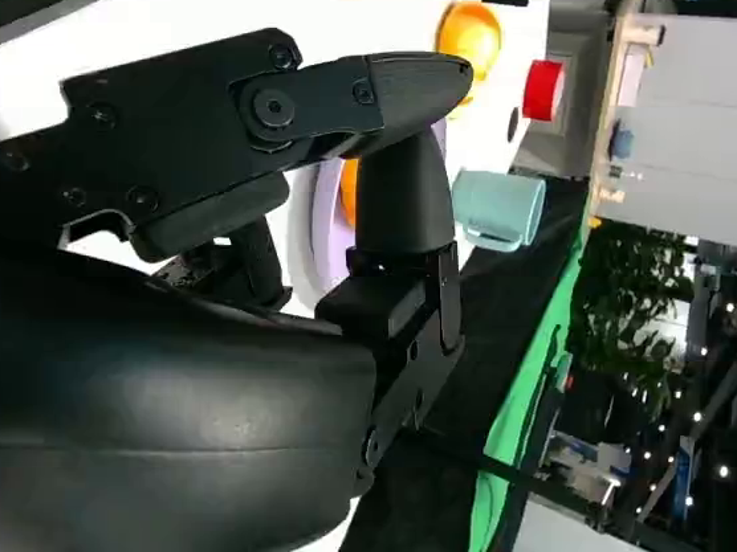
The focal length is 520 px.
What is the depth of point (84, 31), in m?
0.172
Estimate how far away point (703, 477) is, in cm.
447.9
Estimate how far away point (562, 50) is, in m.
1.951
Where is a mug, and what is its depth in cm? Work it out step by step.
Pixel: (496, 207)
Endpoints: (491, 249), (500, 174)
Size in the image = √((500 - 491)² + (249 - 174)²) = 76 px
Actual size ≈ 9.0 cm
Depth = focal length · actual size / size in the image = 520 · 9.0 / 76 = 61.6 cm
